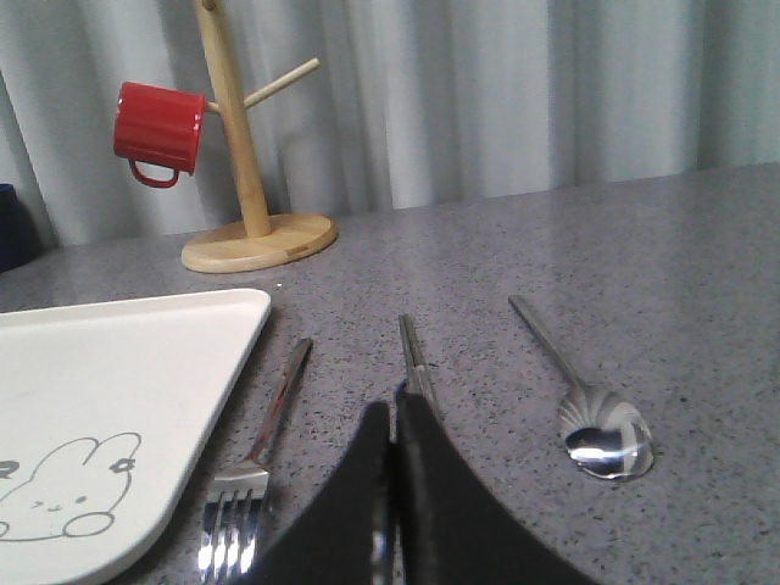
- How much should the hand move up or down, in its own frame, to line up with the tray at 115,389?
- Down: 114 millimetres.
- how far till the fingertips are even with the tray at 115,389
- Roughly 210 millimetres.
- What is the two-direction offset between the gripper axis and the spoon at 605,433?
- Right: 88 millimetres and down: 80 millimetres.
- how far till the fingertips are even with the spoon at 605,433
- Roughly 118 millimetres.
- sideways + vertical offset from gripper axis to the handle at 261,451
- Left: 60 millimetres and down: 97 millimetres.
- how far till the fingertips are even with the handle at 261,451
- Roughly 128 millimetres.
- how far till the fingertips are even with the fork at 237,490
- Roughly 98 millimetres.
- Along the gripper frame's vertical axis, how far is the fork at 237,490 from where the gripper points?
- Down: 93 millimetres.
